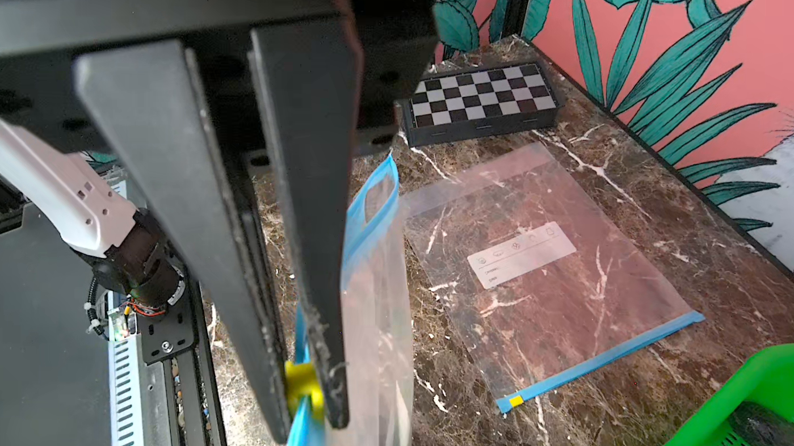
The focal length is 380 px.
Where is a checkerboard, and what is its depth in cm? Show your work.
Location: (511, 89)
Edge pixels: (411, 105), (546, 85)
Span in pixels = √((546 - 411)² + (105 - 85)²) = 136 px
Real span ≈ 22.4 cm
Depth = focal length · real span / span in pixels = 380 · 22.4 / 136 = 62.6 cm
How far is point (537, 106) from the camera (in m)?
0.608
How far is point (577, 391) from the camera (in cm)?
43.3
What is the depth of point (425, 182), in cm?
60.4
